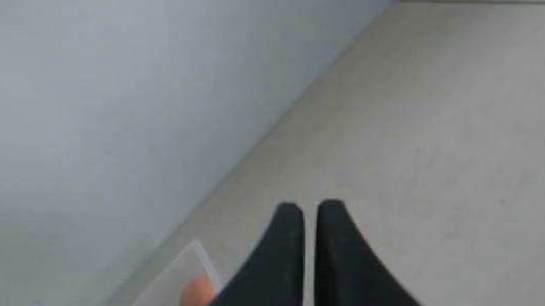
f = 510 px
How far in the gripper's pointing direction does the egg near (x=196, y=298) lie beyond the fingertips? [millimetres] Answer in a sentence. Along the gripper's pointing direction, the egg near (x=196, y=298) lies ahead of the fingertips by 269 mm.
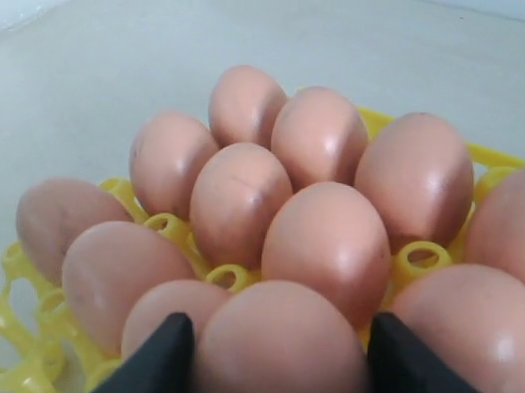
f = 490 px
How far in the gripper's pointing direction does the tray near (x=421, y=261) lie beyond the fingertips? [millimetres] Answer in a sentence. Along the gripper's pointing direction, the tray near (x=421, y=261) lies ahead of the fingertips by 51 mm.
